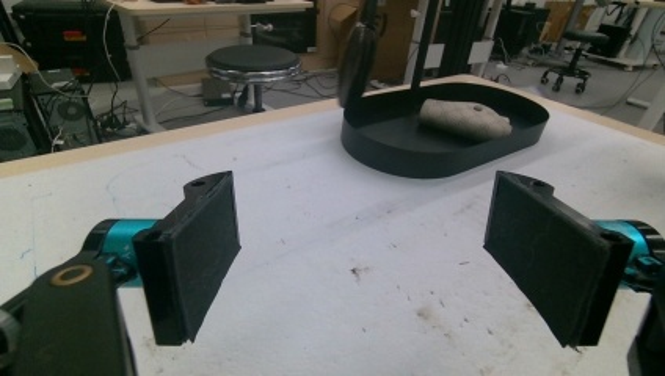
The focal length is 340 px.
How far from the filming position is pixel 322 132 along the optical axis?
1.348 feet

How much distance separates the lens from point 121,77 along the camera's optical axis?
2.251 metres

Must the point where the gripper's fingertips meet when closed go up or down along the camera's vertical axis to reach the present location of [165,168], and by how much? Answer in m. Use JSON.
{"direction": "up", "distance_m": 0.026}

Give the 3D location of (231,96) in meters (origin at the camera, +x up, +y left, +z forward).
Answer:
(0.591, 0.651, 2.183)

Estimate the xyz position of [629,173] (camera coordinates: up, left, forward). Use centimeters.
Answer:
(1.7, -33.4, 38.0)

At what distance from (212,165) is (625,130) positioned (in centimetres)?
60.8

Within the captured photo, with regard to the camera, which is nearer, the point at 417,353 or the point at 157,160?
the point at 417,353

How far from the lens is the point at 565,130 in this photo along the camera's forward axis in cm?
47.2

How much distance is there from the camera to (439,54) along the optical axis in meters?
2.277

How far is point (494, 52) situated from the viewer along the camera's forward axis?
143.45 inches

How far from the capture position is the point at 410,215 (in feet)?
0.946

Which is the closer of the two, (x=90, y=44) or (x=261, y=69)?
(x=261, y=69)

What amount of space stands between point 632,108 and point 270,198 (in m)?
3.433

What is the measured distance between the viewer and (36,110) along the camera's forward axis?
4.019ft

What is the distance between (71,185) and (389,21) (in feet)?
8.731

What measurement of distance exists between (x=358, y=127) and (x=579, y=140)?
0.973 ft

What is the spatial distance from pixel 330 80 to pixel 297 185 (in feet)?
8.317

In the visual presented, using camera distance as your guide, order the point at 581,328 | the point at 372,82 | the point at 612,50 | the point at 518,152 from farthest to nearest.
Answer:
the point at 612,50, the point at 372,82, the point at 518,152, the point at 581,328

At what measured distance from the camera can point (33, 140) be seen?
1145mm

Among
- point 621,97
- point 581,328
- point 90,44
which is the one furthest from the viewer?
point 621,97

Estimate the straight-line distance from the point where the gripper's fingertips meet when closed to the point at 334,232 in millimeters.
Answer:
152

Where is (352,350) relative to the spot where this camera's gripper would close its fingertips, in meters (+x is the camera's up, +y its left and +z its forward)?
(-0.081, -0.001, 0.071)

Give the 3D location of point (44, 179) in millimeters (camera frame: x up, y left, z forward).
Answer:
(8, 251, 294)

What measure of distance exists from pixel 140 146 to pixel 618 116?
10.387ft

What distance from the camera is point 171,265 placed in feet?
0.228

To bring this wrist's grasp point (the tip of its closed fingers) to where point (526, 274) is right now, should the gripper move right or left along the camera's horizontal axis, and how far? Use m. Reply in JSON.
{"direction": "right", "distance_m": 0.042}
